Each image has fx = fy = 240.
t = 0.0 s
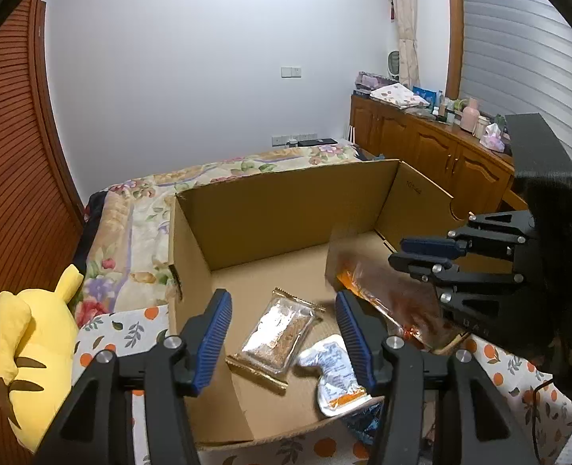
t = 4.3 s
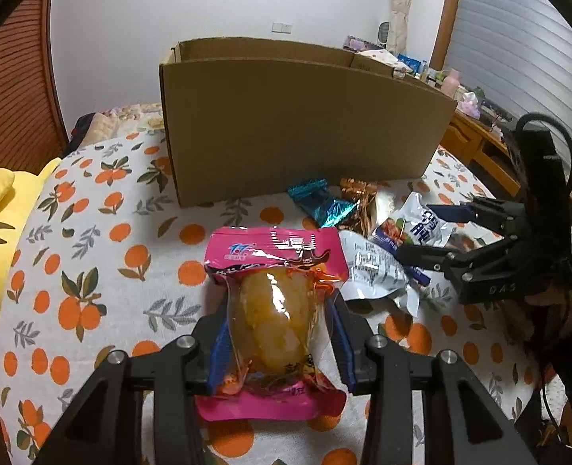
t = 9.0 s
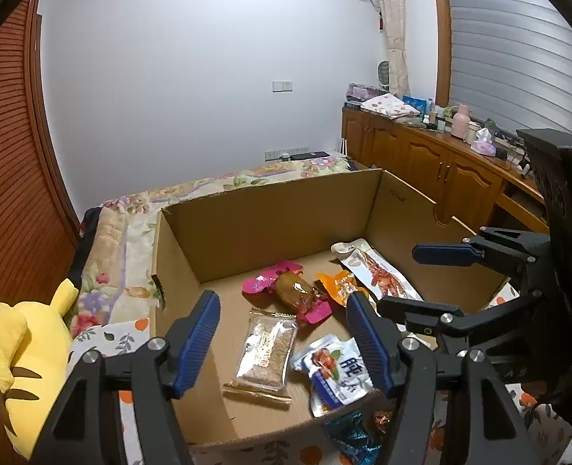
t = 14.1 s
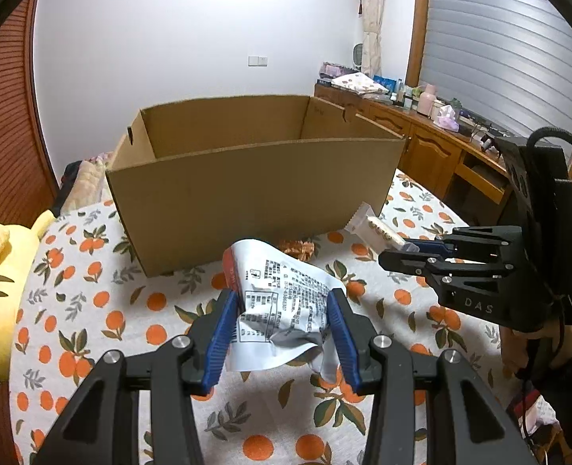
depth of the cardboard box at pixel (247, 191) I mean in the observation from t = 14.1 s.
0.20 m
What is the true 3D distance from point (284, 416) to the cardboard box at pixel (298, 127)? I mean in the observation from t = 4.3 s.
0.18 m
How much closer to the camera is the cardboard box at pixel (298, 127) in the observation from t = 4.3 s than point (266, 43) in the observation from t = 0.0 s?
1.24 m
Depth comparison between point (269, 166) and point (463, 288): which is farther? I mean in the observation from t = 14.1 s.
point (269, 166)
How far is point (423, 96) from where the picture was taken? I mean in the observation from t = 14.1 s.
1.32 m
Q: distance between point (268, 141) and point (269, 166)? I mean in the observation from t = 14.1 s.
0.25 m
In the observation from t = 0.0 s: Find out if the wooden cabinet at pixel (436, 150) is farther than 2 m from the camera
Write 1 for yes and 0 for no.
0
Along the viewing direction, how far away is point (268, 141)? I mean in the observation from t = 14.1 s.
0.42 m
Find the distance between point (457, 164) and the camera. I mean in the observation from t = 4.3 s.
0.36 m
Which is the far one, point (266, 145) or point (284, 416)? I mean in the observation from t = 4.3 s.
point (266, 145)
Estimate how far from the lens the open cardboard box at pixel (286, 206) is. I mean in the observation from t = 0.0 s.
0.30 m
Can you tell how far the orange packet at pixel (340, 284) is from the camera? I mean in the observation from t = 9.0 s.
0.30 m
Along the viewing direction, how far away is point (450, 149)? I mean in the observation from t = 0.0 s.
1.15 m
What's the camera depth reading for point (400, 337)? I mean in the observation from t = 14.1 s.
0.19 m
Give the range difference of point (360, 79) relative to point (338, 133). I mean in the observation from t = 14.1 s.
1.29 m
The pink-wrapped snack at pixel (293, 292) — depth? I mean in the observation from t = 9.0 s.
0.27 m
